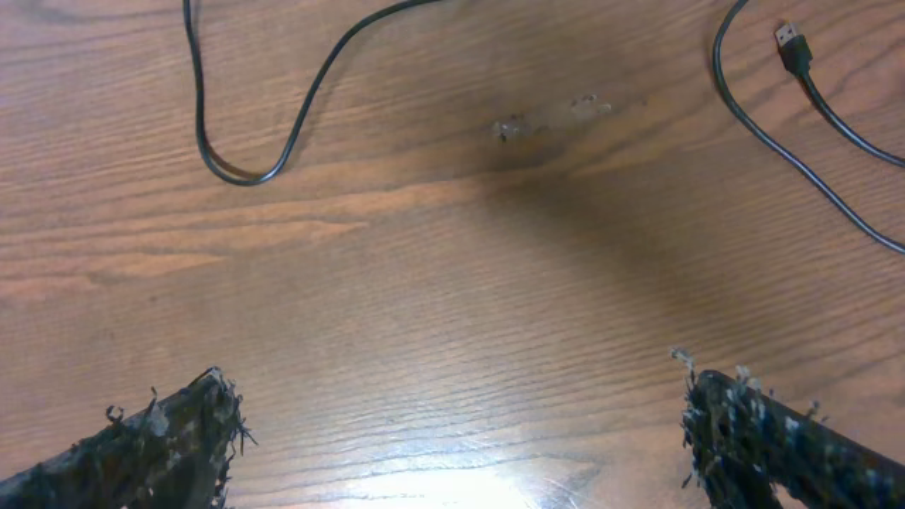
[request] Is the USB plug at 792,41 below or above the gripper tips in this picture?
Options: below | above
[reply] above
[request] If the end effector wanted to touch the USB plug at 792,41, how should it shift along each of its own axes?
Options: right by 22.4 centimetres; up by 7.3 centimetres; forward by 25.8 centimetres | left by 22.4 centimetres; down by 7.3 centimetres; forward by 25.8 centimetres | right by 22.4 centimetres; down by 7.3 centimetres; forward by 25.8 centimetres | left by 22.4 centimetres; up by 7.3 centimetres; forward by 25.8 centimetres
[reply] right by 22.4 centimetres; up by 7.3 centimetres; forward by 25.8 centimetres
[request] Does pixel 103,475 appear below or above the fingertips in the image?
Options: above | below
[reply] below
